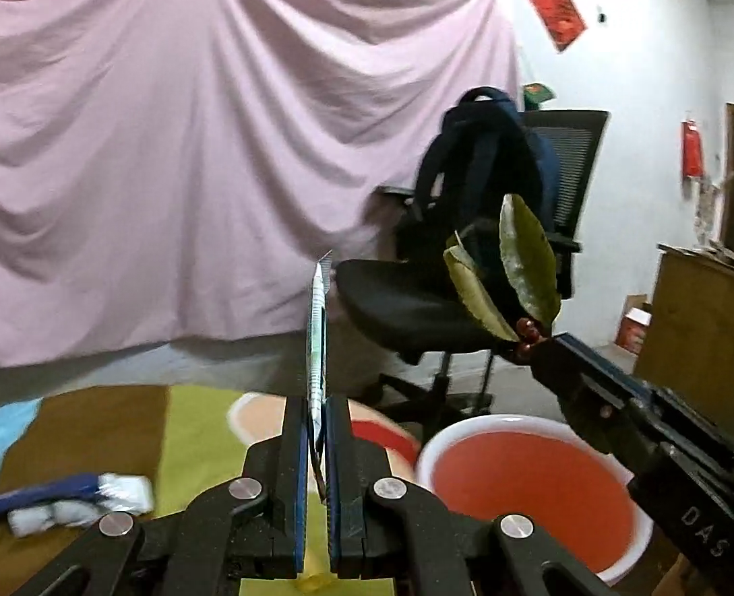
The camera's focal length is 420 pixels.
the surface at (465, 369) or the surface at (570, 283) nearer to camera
the surface at (570, 283)
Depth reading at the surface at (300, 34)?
92 centimeters
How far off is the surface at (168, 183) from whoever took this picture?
91 centimeters
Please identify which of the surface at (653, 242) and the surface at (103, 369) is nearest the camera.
the surface at (103, 369)
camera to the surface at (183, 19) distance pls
79 centimeters
